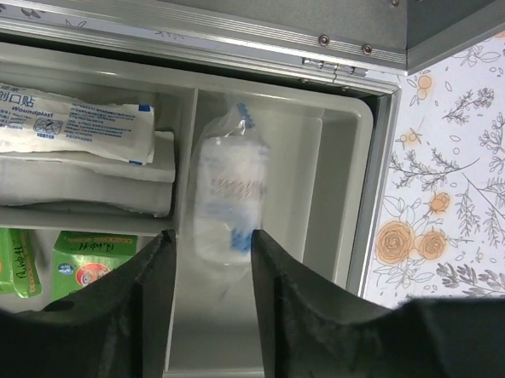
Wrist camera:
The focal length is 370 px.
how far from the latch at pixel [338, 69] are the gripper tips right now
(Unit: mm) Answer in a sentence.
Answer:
Measured at the fingertips, my distance to the latch at pixel [338, 69] is 94mm.
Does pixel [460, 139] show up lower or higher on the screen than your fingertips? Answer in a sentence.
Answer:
In the photo, pixel [460, 139] appears higher than the fingertips.
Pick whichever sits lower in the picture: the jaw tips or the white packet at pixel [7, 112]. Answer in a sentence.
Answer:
The jaw tips are lower in the picture.
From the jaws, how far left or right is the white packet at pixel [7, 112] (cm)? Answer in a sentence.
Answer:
The arm's lateral step to align the jaws with the white packet at pixel [7, 112] is 8.9cm to the left.
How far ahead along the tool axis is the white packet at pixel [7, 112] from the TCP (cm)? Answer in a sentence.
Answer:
The forward distance from the fingertips along the tool axis to the white packet at pixel [7, 112] is 4.7cm.
